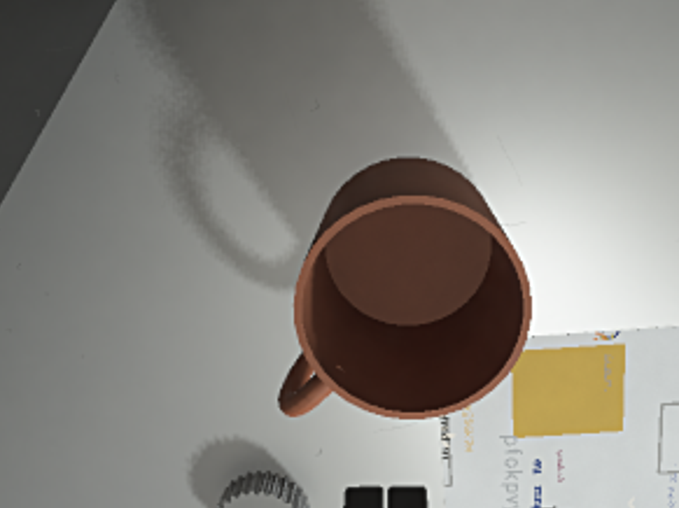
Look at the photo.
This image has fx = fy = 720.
Operator: Estimate how far from the lens the gear @ (269, 506) is.
a) 0.19 m
b) 0.37 m
c) 0.74 m
Robot: b
Operator: Tell me the distance from the viewpoint to the mug @ (407, 297).
a) 0.35 m
b) 0.19 m
Robot: a
Operator: Camera-to-point (285, 495) range?
a) 1.17 m
b) 0.66 m
c) 0.38 m
Robot: c
Operator: How far off is point (642, 133) from the mug @ (407, 297)?
a) 0.13 m
b) 0.21 m
Robot: a
